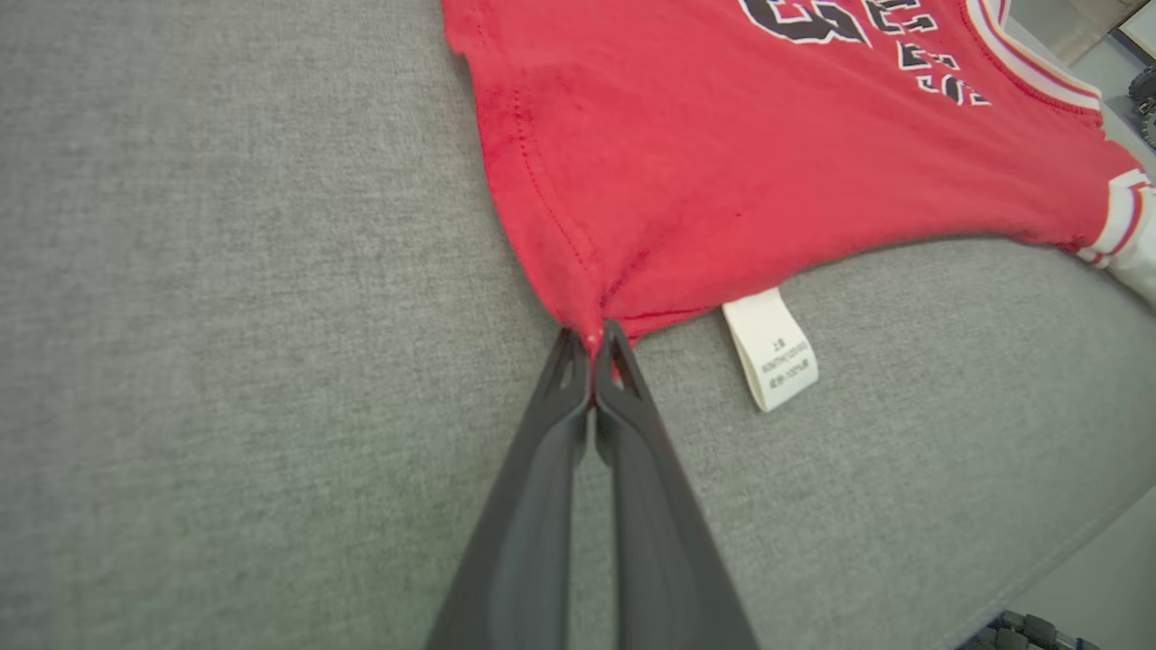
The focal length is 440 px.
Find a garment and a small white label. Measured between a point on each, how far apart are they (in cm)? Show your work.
Garment: at (732, 141), depth ≈ 15.9 cm
Small white label: at (780, 368), depth ≈ 12.4 cm
Difference in the image plane ≈ 7.8 cm
Depth difference = 15.9 - 12.4 = 3.5 cm
Total distance = √(difference in the image plane² + depth difference²) = √(7.8² + 3.5²) = 8.5 cm
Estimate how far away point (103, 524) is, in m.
0.076
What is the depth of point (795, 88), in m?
0.182
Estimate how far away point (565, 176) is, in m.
0.131
